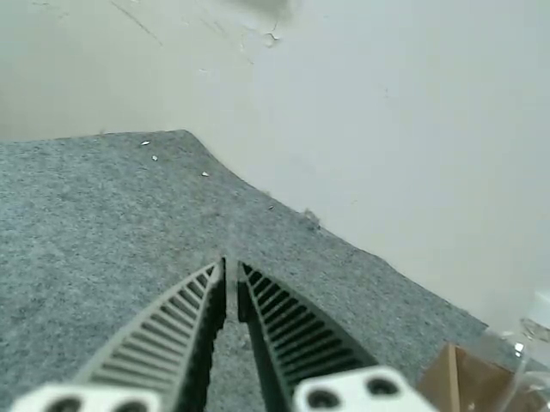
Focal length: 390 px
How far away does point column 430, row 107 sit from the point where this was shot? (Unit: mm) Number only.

421

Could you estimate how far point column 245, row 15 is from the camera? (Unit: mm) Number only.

508

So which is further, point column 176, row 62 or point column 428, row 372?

point column 176, row 62

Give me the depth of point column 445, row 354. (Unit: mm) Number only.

282

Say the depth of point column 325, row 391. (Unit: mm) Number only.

74

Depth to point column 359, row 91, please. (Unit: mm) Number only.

458

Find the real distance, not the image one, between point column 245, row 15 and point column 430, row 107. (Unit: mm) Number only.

265

